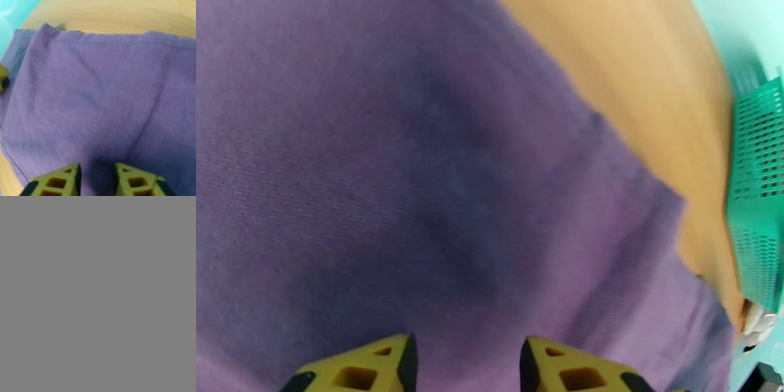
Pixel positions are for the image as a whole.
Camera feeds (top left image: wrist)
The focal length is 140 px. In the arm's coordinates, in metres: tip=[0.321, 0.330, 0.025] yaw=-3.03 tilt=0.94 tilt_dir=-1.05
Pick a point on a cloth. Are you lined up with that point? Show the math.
Cloth: pixel (110, 96)
Spot straight below the gripper: (105, 167)
Offset right in the image ~ 0.007 m
Offset up in the image ~ 0.056 m
Image right, in the arm's axes = (cos(yaw), sin(yaw)) = (cos(-3.03), sin(-3.03)) = (-0.994, -0.111)
Image up, in the arm's axes = (-sin(yaw), cos(yaw)) = (0.111, -0.994)
Move = offset right * image right + offset up * image up = 0.007 * (-0.994, -0.111) + 0.056 * (0.111, -0.994) = (-0.001, -0.056) m
Goal = tip + move = (0.321, 0.330) + (-0.001, -0.056) = (0.320, 0.274) m
Length of the move = sqrt((-0.001)**2 + (-0.056)**2) = 0.056 m
Lined up (within 0.02 m)? 0.056 >= 0.02, so no
